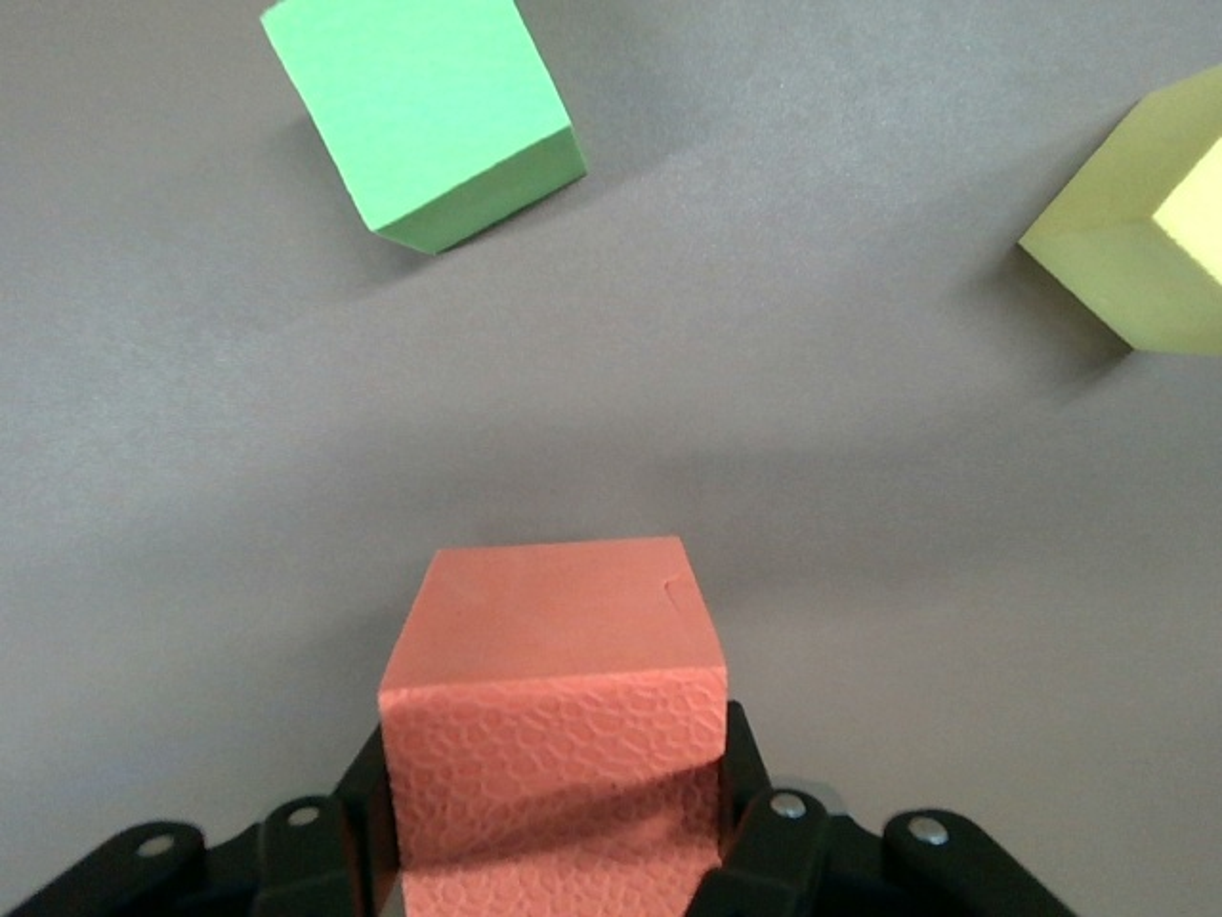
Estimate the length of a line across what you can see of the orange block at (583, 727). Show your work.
Actual span ≈ 5.6 cm
Edges: (384, 727), (724, 727)
Apparent span = 724 - 384 = 340 px
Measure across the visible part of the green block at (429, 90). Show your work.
Actual span ≈ 5.8 cm
Edges: (326, 144), (529, 39)
Apparent span = √((529 - 326)² + (144 - 39)²) = 229 px
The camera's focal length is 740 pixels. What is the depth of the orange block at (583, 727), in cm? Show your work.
Distance from the camera = focal length × actual span / apparent span = 740 × 5.6 / 340 = 12.2 cm
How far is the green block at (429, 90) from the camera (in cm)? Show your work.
Distance from the camera = focal length × actual span / apparent span = 740 × 5.8 / 229 = 18.7 cm
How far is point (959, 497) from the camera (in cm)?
26.7
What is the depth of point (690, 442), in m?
0.264
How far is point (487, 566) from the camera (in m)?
0.165
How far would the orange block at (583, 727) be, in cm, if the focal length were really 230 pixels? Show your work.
Distance from the camera = focal length × actual span / apparent span = 230 × 5.6 / 340 = 3.8 cm
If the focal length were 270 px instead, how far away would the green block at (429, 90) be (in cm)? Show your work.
Distance from the camera = focal length × actual span / apparent span = 270 × 5.8 / 229 = 6.8 cm
